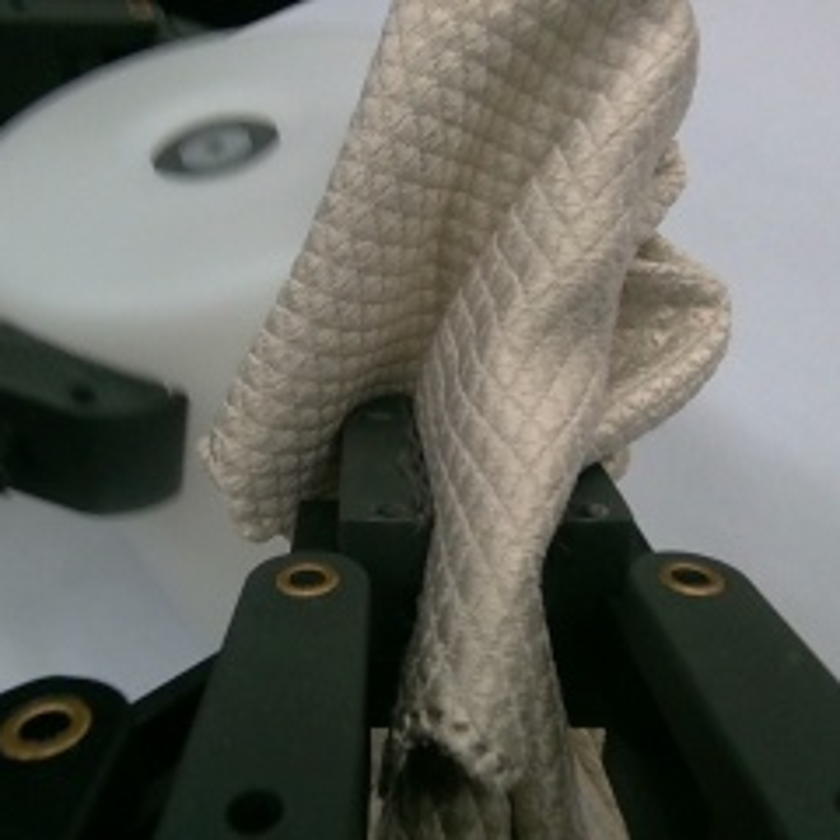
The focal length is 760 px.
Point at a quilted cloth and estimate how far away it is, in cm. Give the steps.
Location: (491, 295)
Edge pixels: (248, 357), (632, 439)
Size in pixels = √((632 - 248)² + (439 - 357)²) = 393 px
Actual size ≈ 4.6 cm
Distance from the camera = focal length · actual size / size in pixels = 760 · 4.6 / 393 = 8.9 cm
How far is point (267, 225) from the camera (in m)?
0.089
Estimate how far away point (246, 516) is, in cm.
9.6
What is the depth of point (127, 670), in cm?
19.6
